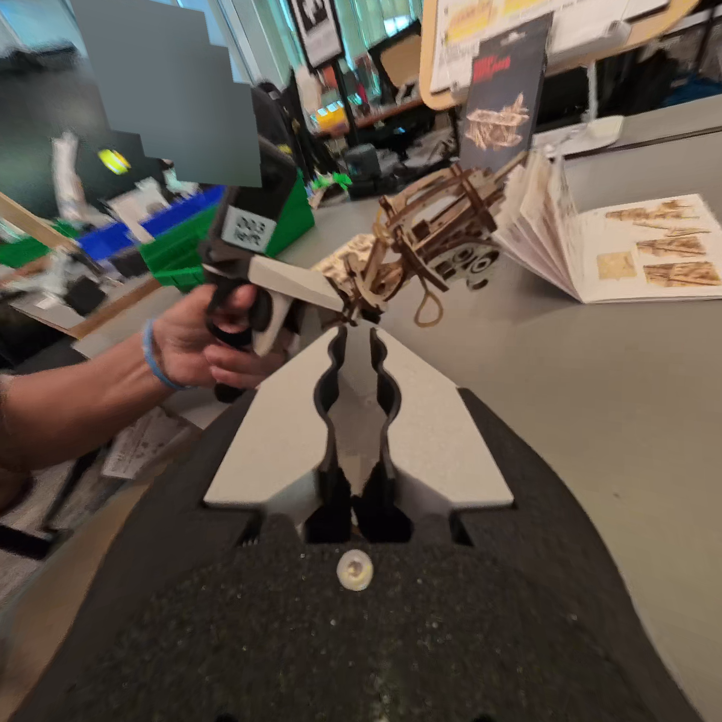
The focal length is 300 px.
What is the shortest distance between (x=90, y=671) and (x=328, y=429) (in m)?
0.05

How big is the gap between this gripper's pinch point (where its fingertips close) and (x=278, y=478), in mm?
96

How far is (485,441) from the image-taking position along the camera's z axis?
0.08 metres

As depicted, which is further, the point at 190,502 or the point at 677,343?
the point at 677,343

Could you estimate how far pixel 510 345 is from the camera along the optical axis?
0.23 meters

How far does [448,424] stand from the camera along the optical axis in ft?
0.27

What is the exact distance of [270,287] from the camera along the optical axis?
16.8 centimetres

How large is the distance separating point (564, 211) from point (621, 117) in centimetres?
46.0

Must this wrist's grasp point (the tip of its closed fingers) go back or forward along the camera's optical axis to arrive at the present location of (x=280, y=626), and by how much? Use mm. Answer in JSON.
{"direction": "back", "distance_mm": 109}

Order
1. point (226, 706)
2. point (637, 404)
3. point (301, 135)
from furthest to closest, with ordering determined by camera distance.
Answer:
point (301, 135) → point (637, 404) → point (226, 706)

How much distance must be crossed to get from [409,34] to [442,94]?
214.2 centimetres

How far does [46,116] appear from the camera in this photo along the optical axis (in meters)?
2.62

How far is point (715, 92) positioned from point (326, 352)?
8.232 feet

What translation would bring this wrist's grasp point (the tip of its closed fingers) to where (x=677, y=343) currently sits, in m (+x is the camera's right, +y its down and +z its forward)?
(0.192, 0.005, 0.031)

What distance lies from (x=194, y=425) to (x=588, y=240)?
41.3 centimetres

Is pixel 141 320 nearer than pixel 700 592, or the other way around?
pixel 700 592

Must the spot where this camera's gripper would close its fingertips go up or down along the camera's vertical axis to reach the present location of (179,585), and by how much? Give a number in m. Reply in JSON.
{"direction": "down", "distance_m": 0.051}

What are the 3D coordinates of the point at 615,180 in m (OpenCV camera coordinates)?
(0.301, -0.214, 0.359)

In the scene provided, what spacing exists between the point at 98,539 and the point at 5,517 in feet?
5.80

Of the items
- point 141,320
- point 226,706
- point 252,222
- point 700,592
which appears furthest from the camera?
point 141,320

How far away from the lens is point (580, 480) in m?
0.15

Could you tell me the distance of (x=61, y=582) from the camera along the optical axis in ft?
0.88

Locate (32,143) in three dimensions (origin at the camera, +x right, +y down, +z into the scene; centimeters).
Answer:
(-281.4, -186.7, 259.5)

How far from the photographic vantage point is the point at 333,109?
103.32 inches

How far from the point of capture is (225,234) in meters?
0.25

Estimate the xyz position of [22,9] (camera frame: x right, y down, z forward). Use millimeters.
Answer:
(-3678, -3813, 3290)

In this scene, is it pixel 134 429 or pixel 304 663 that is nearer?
pixel 304 663
